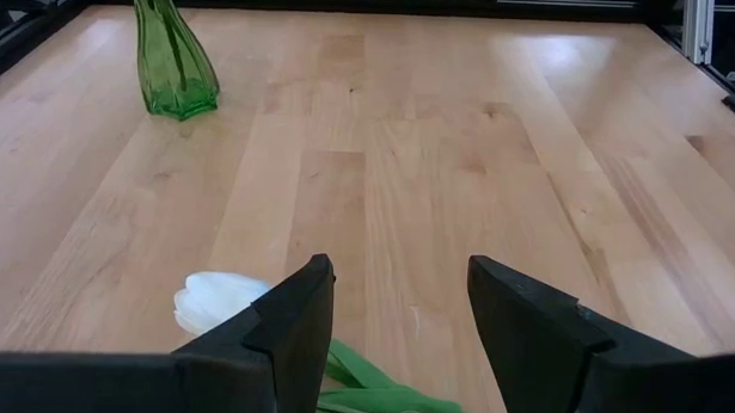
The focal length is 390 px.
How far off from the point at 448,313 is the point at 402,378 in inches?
1.81

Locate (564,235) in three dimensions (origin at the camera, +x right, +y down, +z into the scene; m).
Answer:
(0.132, 0.020, 0.258)

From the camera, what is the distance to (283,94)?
36.6cm

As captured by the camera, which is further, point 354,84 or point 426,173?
point 354,84

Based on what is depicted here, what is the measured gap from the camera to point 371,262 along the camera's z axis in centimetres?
23.8

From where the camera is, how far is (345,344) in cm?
20.1

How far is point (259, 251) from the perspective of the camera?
0.24m

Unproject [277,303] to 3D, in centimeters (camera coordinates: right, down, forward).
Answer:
(-1.8, 1.9, 7.6)

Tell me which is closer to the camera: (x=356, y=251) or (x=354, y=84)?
(x=356, y=251)

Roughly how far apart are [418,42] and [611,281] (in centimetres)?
33.7

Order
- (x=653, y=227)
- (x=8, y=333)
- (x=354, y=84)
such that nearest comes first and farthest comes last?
(x=8, y=333) < (x=653, y=227) < (x=354, y=84)

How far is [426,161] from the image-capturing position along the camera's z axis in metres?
0.31

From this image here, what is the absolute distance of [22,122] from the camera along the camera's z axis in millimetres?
322

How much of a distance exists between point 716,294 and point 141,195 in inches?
14.76

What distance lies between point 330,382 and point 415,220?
0.391 feet

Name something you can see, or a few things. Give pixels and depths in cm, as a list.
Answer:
- white tulip bud (221,300): 15.7 cm

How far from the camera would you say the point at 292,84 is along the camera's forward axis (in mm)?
379

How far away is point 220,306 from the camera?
0.16 meters
